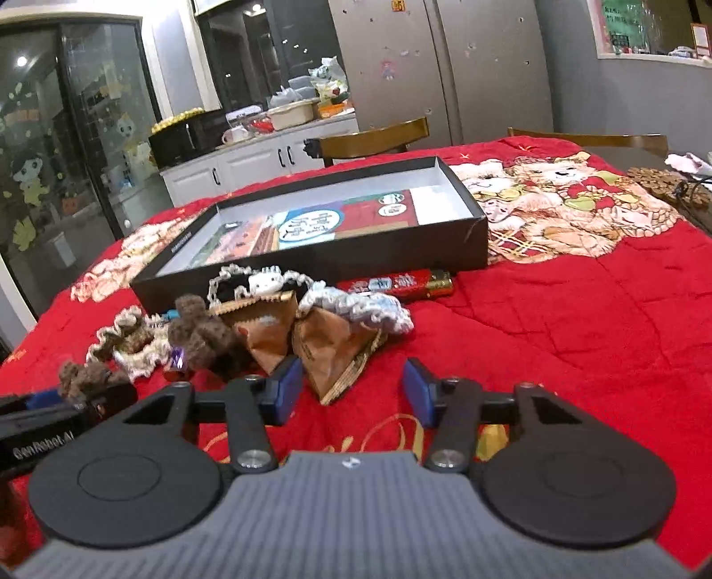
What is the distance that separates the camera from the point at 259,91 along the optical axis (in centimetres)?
201.2

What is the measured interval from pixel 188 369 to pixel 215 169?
6.421 ft

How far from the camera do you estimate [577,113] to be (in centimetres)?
103.9

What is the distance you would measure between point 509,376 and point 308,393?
0.348 ft

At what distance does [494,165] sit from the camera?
0.429m

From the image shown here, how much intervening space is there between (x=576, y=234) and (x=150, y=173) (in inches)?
98.01

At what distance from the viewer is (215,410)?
8.4 centimetres

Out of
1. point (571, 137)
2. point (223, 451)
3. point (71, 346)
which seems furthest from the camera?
point (571, 137)

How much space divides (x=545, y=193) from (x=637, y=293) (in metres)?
0.195

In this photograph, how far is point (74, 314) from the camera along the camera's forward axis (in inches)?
13.72

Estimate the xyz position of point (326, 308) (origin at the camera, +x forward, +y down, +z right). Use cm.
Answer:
(17.5, 1.4, -1.3)

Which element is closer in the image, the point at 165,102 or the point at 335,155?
the point at 335,155

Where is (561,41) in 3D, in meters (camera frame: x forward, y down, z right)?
(0.928, -1.044, 0.906)

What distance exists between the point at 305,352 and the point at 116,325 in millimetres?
170

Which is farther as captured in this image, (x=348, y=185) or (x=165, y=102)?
(x=165, y=102)

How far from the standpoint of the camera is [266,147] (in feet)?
5.796

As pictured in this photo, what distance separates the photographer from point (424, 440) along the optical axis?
13.2cm

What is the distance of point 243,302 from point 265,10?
2.466m

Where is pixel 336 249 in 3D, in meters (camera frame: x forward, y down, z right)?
(0.233, -0.024, -0.011)

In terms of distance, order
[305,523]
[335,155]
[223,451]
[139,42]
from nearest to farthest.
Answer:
[305,523] < [223,451] < [335,155] < [139,42]

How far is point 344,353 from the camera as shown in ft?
0.568

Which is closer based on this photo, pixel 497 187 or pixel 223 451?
pixel 223 451

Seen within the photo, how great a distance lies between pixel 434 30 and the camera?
106.6 cm
